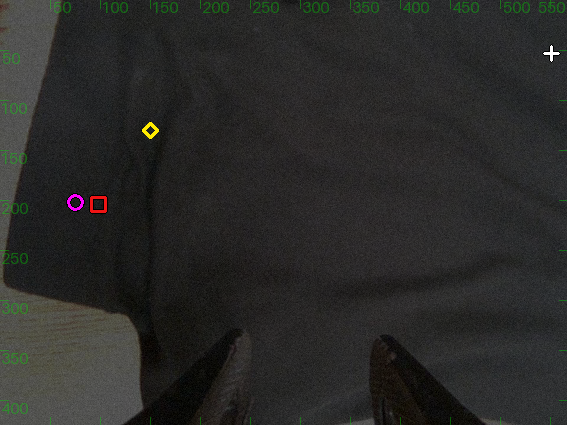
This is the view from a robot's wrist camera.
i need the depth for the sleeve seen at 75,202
Roughly 0.251 meters

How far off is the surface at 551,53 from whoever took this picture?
Roughly 0.272 meters

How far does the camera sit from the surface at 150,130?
Roughly 0.250 meters

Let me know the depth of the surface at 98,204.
Roughly 0.253 meters

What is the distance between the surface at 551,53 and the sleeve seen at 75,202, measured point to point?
Roughly 0.352 meters

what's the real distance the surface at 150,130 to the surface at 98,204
Roughly 0.058 meters

